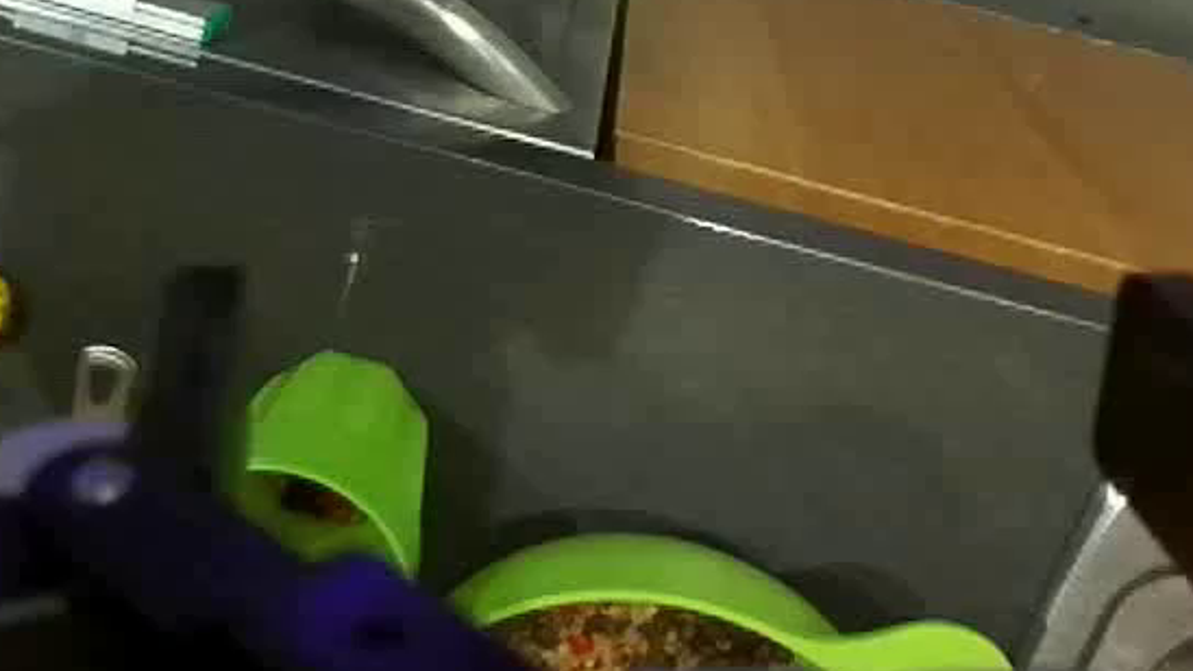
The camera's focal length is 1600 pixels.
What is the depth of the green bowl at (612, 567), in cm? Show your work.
True size ≈ 15.8 cm
Edges: (486, 568), (994, 644)
Size in the image = √((994 - 486)² + (644 - 568)²) = 514 px
Depth = focal length · true size / size in the image = 1600 · 15.8 / 514 = 49.2 cm
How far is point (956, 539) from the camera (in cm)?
56.6
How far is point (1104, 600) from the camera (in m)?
0.560
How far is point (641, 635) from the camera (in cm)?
51.9
